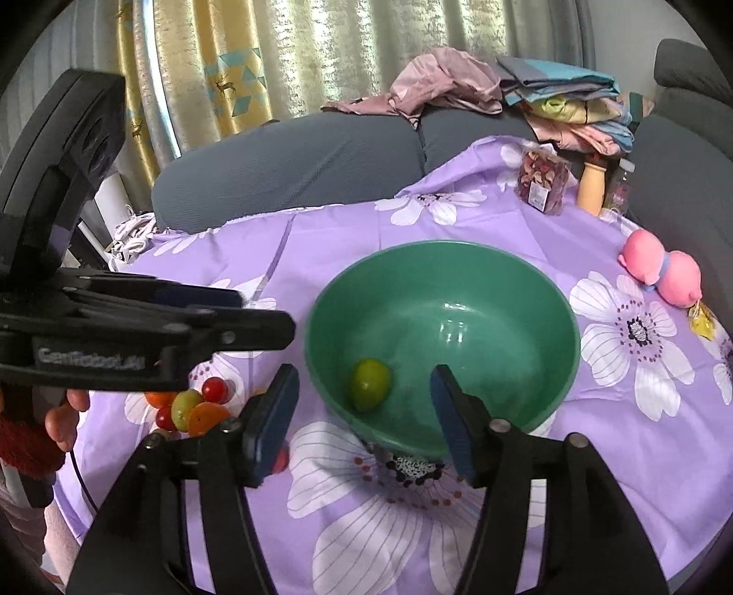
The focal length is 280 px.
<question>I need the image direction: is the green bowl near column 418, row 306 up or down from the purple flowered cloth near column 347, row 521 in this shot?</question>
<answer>up</answer>
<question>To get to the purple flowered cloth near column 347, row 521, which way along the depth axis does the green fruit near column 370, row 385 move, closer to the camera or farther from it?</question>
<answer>closer</answer>
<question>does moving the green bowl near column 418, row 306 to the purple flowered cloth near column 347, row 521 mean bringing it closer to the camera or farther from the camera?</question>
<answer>closer</answer>
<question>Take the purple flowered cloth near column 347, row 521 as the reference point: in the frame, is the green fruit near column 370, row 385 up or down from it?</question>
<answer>up</answer>
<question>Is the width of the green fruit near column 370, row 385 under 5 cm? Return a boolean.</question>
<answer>true</answer>
